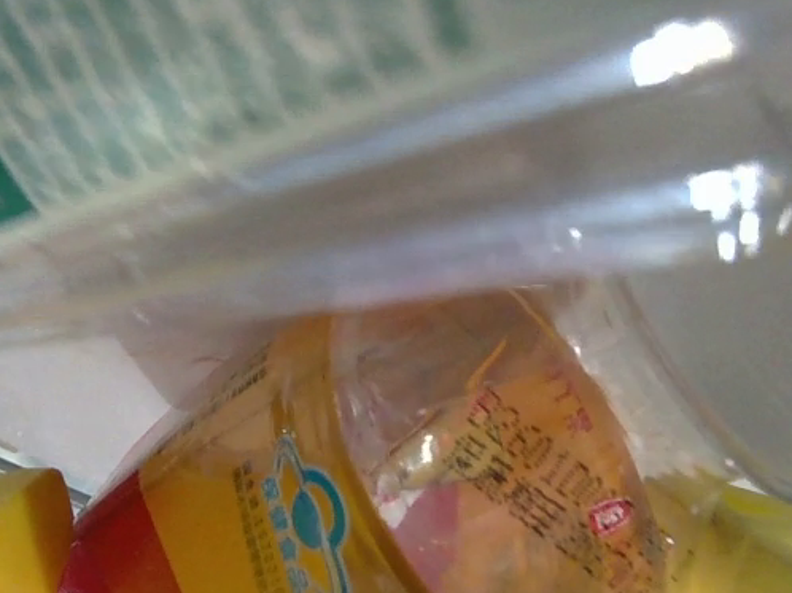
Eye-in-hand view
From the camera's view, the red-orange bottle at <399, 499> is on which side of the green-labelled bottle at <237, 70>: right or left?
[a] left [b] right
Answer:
b
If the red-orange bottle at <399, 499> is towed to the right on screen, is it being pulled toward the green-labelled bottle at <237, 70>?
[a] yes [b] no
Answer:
b
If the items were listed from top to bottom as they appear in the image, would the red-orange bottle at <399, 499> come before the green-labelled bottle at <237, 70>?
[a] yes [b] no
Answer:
b
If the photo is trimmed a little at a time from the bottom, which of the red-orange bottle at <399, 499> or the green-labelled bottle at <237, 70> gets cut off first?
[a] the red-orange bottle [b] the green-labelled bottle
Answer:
a
